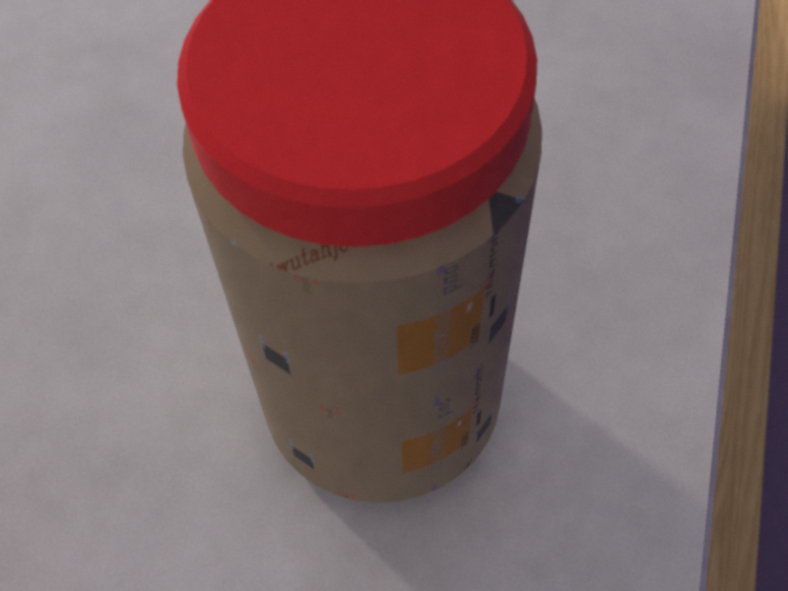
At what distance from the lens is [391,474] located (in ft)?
0.81

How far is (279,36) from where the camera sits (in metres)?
0.17

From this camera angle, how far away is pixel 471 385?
0.22m

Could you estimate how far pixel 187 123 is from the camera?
6.53 inches

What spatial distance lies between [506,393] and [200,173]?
136 mm

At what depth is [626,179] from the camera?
12.79 inches

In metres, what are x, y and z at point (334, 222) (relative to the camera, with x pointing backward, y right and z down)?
(-0.160, -0.009, -0.012)

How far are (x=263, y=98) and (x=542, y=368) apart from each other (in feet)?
0.49

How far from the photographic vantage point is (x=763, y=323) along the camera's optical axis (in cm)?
121.1

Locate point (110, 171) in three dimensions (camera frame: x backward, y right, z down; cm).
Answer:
(-33.1, -9.3, -4.1)

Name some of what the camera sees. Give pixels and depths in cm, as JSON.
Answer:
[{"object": "jar", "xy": [367, 221], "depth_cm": 15.9}]

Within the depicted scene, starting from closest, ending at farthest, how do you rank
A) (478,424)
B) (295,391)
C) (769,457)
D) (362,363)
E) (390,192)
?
1. (390,192)
2. (362,363)
3. (295,391)
4. (478,424)
5. (769,457)

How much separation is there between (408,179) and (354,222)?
1.1 cm

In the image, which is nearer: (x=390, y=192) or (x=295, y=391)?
(x=390, y=192)

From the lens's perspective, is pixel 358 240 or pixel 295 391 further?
pixel 295 391

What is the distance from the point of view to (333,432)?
0.751 feet

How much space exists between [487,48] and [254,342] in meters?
0.08

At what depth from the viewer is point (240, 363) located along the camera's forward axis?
29.4 cm
